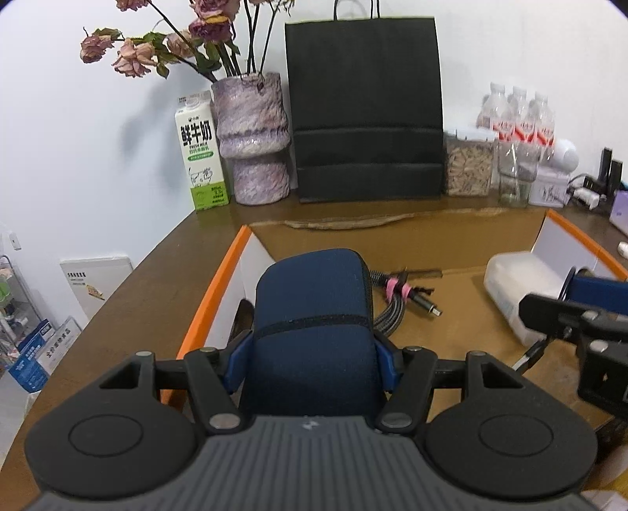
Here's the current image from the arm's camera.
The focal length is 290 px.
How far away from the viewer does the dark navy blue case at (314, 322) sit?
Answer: 13.5 cm.
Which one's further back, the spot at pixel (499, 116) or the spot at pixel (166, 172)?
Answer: The spot at pixel (166, 172).
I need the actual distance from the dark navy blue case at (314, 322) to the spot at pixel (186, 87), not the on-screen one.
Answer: 63.4 cm.
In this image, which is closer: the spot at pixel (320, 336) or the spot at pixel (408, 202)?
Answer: The spot at pixel (320, 336).
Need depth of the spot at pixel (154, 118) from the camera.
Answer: 56.0 cm.
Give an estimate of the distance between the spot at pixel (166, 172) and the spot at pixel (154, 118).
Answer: 14.2 cm.
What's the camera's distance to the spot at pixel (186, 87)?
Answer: 52.2 cm.
